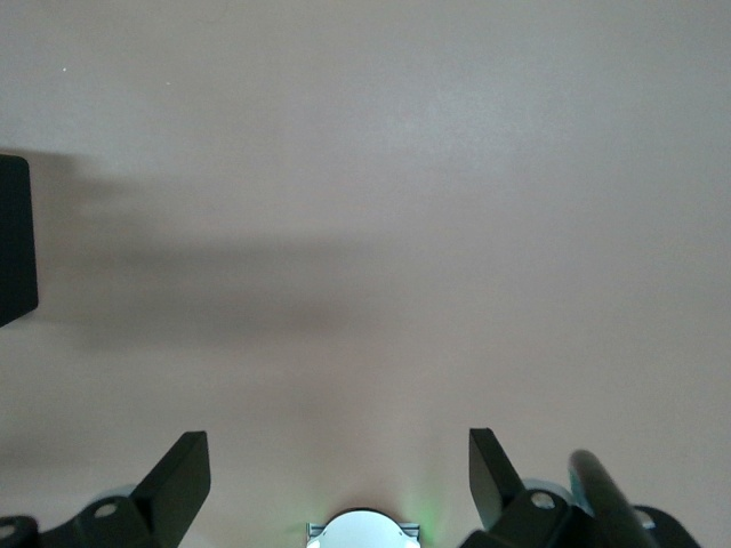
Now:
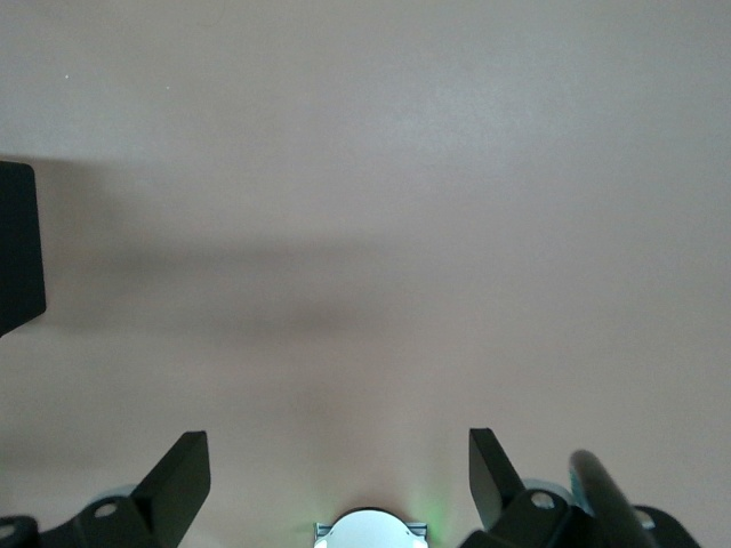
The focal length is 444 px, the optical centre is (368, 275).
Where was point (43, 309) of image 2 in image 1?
[36, 306]
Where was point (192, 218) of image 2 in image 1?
[190, 216]
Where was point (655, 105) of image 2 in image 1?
[651, 113]
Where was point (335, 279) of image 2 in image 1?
[333, 279]
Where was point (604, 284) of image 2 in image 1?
[599, 289]
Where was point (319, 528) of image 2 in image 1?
[311, 528]
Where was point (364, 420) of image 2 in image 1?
[359, 421]
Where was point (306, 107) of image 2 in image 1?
[307, 107]
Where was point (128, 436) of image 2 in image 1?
[120, 435]
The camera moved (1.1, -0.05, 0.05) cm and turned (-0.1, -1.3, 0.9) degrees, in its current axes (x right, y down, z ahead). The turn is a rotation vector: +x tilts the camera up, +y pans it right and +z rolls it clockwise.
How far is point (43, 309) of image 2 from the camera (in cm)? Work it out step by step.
Same point in image 1: (36, 306)
Lens distortion: small
Without the rotation = (36, 306) rotated by (0.1, 1.3, -0.9) degrees = (52, 310)
Shift in x = 52 - 43 = 9 px, too small to triangulate
Estimated depth ≈ 65.6 cm
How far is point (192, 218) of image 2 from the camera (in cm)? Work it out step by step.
Same point in image 1: (190, 216)
Lens distortion: small
Without the rotation = (190, 216) rotated by (0.1, 1.3, -0.9) degrees = (201, 218)
Shift in x = 201 - 192 = 9 px, too small to triangulate
Estimated depth ≈ 62.1 cm
